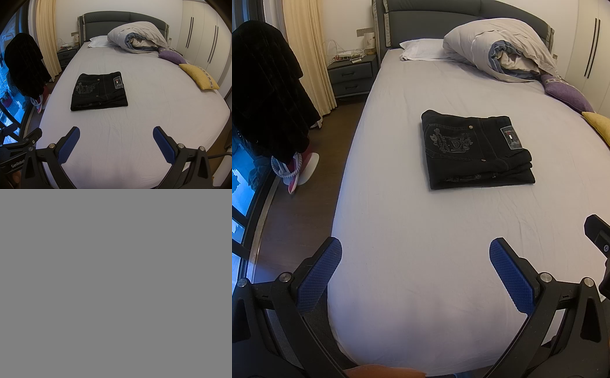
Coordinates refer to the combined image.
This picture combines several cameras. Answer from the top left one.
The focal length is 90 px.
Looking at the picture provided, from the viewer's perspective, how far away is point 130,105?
47.9cm

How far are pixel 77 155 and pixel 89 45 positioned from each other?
160.8 centimetres

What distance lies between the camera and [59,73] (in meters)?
1.830

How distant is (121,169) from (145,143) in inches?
5.84

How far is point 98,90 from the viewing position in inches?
20.37

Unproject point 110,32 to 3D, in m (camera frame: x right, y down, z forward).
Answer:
(-0.081, -1.083, 1.115)

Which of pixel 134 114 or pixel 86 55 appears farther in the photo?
pixel 86 55

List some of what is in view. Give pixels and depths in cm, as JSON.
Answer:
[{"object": "pants", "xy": [98, 91], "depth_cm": 51.0}, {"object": "bed", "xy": [145, 116], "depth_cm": 43.0}]

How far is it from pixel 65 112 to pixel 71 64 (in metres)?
0.662

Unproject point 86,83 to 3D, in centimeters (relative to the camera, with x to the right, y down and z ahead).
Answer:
(-19.5, -11.4, 55.5)

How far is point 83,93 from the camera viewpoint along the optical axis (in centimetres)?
49.6

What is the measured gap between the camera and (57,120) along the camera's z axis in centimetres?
39.6

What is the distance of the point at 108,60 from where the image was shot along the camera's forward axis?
858 millimetres

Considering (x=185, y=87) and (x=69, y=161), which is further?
(x=185, y=87)

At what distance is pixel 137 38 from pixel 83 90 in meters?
1.064

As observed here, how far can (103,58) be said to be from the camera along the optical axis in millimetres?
897

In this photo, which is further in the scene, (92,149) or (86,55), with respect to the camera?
(86,55)

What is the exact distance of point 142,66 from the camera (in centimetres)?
77.5
